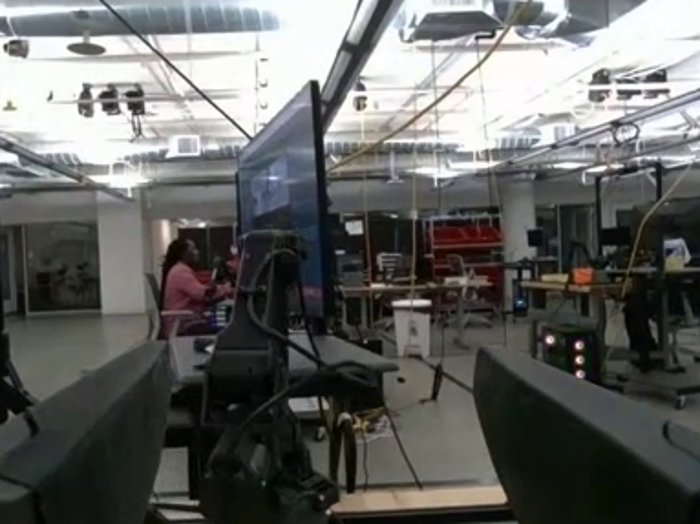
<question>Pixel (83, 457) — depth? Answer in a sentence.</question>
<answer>Pixel (83, 457) sits 0.2 ft from the camera.</answer>
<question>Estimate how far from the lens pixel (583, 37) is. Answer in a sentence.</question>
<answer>From where the picture was taken, pixel (583, 37) is about 13.3 ft away.</answer>
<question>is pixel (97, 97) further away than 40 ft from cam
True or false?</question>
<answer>false</answer>
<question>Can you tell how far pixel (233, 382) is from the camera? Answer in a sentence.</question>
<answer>In camera coordinates, pixel (233, 382) has a depth of 1.8 ft.</answer>
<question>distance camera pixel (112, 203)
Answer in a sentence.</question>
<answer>Measured from the camera, pixel (112, 203) is 16.9 ft away.</answer>
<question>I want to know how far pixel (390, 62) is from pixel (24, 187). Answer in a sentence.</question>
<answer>The actual distance between pixel (390, 62) and pixel (24, 187) is close to 10.9 ft.</answer>
